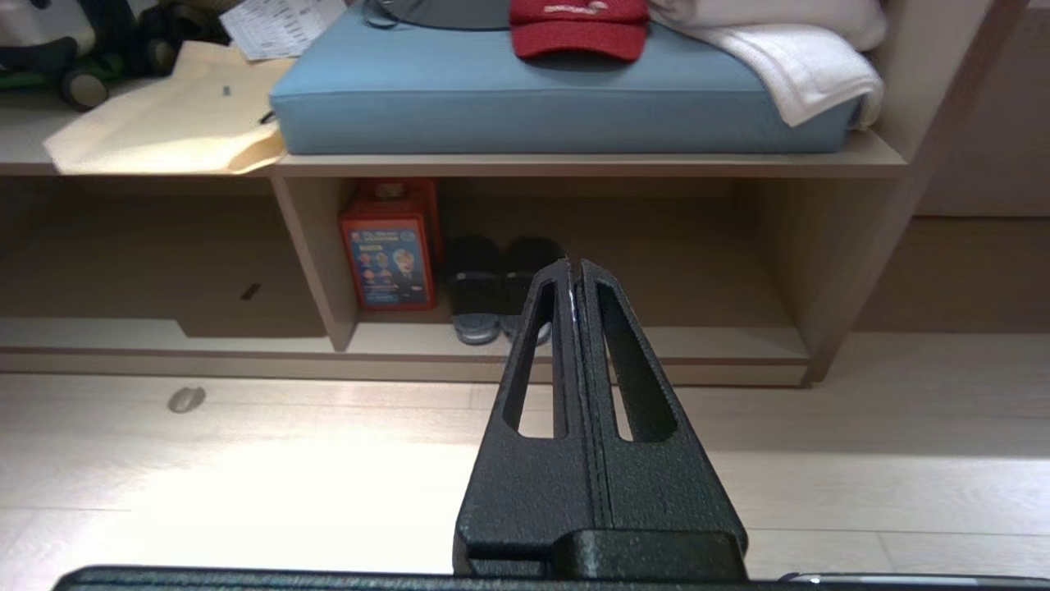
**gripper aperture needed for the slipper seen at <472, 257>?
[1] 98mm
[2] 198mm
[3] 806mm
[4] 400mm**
1

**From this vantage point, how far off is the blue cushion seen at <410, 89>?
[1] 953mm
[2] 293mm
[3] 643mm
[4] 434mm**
3

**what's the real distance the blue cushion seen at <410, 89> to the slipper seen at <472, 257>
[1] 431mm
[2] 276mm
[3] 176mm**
1

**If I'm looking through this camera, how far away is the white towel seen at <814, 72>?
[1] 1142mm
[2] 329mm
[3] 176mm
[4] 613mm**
4

